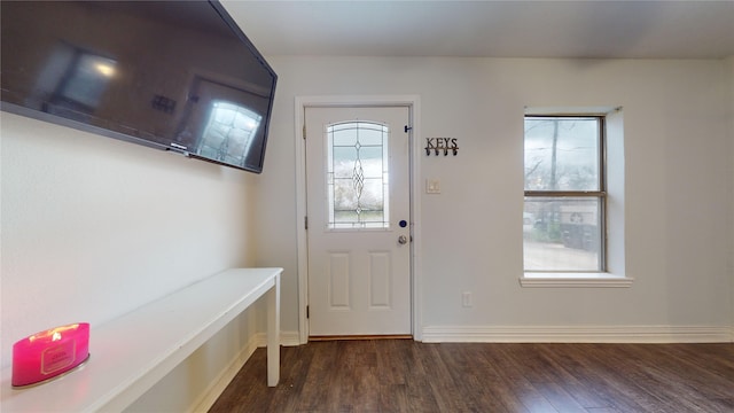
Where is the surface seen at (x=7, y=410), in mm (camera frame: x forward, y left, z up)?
(515, 703, -398)

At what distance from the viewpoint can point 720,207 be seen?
6.93 ft

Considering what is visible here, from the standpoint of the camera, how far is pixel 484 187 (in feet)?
7.04

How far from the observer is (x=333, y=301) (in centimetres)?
219

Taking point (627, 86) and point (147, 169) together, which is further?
point (627, 86)

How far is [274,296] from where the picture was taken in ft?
5.32

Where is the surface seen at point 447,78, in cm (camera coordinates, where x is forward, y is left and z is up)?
(214, -66, 104)

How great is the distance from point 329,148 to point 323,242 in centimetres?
78

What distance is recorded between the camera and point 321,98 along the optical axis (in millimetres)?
2115

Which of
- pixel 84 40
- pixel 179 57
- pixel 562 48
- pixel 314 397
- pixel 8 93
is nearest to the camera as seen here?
pixel 8 93

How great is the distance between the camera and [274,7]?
1.57 meters

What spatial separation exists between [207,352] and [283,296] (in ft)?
2.28

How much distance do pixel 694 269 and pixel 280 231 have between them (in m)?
3.35

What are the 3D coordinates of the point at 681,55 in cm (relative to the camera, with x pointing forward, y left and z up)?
(208, -249, 119)

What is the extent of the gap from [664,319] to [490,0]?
2758 millimetres

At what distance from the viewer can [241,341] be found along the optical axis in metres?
1.89

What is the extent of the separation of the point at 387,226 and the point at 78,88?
183cm

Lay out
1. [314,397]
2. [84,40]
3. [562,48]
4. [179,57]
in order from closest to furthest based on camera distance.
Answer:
[84,40]
[179,57]
[314,397]
[562,48]

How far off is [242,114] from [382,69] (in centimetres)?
122

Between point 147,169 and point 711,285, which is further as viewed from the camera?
point 711,285

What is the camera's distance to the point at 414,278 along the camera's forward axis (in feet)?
7.03

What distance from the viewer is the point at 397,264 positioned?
219 centimetres

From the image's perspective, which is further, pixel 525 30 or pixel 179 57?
pixel 525 30
